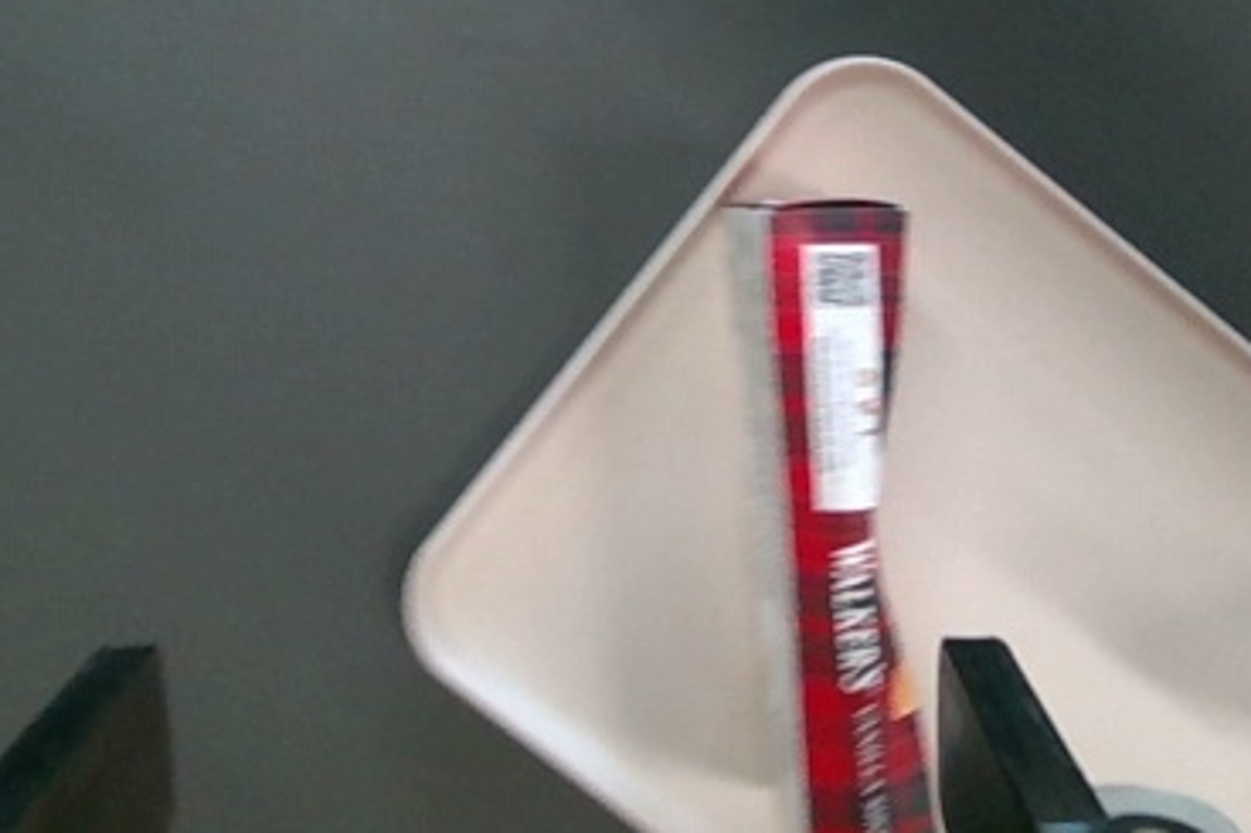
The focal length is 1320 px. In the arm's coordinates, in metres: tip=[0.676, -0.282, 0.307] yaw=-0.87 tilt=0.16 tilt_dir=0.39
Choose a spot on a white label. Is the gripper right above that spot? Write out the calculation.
White label: pixel (841, 277)
Going straight down, the gripper lands at: (562, 368)
Error right in the picture ≈ 0.076 m
Error up in the picture ≈ 0.036 m
Picture right, in the arm's axes = (cos(yaw), sin(yaw)) = (cos(-0.87), sin(-0.87)) = (0.645, -0.764)
Picture up, in the arm's axes = (-sin(yaw), cos(yaw)) = (0.764, 0.645)
Move = error right · picture right + error up · picture up = 0.076 · (0.645, -0.764) + 0.036 · (0.764, 0.645) = (0.077, -0.035) m
New position = tip + move = (0.676, -0.282) + (0.077, -0.035) = (0.753, -0.317) m
Distance to move = √(0.077² + (-0.035)²) = 0.085 m
Lined up (within 0.02 m)? 0.085 ≥ 0.02, so no
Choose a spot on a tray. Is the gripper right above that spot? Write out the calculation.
Tray: pixel (1120, 498)
Going straight down, the gripper lands at: (562, 368)
Error right in the picture ≈ 0.198 m
Error up in the picture ≈ -0.051 m
Picture right, in the arm's axes = (cos(yaw), sin(yaw)) = (cos(-0.87), sin(-0.87)) = (0.645, -0.764)
Picture up, in the arm's axes = (-sin(yaw), cos(yaw)) = (0.764, 0.645)
Move = error right · picture right + error up · picture up = 0.198 · (0.645, -0.764) + (-0.051) · (0.764, 0.645) = (0.089, -0.184) m
New position = tip + move = (0.676, -0.282) + (0.089, -0.184) = (0.765, -0.466) m
Distance to move = √(0.089² + (-0.184)²) = 0.204 m
Lined up (within 0.02 m)? 0.204 ≥ 0.02, so no
